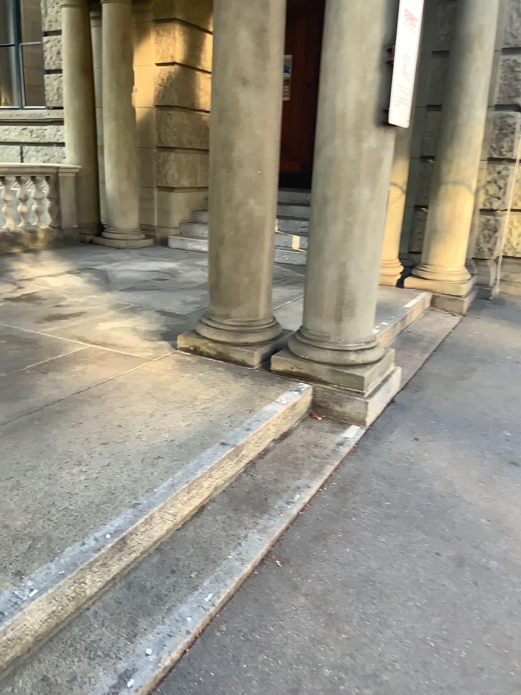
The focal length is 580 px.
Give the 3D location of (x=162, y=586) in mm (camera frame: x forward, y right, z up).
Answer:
(1875, -314, -800)

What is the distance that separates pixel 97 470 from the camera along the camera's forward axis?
224 cm

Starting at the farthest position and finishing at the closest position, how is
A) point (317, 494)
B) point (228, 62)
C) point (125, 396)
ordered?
point (228, 62) > point (125, 396) > point (317, 494)

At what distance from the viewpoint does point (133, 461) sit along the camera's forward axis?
2316 millimetres

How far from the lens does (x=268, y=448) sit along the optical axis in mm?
2814

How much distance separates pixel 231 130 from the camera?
3225 mm

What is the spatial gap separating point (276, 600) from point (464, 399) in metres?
2.14

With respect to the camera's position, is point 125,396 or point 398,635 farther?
point 125,396

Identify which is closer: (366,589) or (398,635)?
(398,635)

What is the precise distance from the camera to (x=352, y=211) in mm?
3057

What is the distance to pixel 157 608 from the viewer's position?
1790 mm

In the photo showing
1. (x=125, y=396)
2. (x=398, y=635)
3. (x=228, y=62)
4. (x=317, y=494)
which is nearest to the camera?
(x=398, y=635)

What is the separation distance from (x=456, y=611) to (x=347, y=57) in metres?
2.50

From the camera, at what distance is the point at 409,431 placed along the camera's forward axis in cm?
314

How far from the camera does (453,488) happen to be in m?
2.63

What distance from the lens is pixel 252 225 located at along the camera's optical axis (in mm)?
3404

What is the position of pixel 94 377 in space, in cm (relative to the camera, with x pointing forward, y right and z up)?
(314, -90, -20)

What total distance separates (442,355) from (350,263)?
1566 millimetres

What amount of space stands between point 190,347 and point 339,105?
5.29ft

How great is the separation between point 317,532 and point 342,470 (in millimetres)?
500

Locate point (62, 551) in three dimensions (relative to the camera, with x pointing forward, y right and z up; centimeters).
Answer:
(178, -61, -65)

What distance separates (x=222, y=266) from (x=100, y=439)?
141 centimetres

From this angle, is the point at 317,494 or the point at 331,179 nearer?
the point at 317,494
